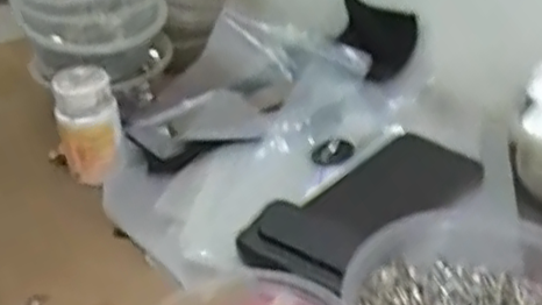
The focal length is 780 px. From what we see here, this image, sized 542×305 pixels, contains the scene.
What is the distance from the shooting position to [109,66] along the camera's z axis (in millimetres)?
611

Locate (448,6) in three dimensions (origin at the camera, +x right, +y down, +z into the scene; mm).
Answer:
(171, -141, 738)

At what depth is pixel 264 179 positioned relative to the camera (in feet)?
1.92

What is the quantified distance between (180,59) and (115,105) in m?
0.08

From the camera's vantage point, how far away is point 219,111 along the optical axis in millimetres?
630

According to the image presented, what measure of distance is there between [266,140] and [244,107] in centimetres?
3.9

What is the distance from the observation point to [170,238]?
551 mm

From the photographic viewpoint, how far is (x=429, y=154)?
581mm

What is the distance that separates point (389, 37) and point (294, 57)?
0.08 m

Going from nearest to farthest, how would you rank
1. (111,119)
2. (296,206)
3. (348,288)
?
1. (348,288)
2. (296,206)
3. (111,119)

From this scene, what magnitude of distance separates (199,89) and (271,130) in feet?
0.26

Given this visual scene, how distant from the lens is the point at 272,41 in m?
0.69

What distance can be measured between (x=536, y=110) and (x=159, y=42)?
11.93 inches

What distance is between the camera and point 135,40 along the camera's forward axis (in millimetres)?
606

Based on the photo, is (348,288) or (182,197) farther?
(182,197)

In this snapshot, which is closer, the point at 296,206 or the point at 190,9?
the point at 296,206

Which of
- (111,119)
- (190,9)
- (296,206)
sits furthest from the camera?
(190,9)

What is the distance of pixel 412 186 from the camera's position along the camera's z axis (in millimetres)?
557

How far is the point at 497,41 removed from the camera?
0.79m

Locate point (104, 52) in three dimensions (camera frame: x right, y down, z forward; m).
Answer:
(-0.126, -0.075, 0.595)

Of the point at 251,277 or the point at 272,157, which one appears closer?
the point at 251,277

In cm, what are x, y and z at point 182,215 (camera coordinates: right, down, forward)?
(-6.3, 4.5, 55.9)

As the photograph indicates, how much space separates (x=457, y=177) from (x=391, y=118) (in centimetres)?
8.0
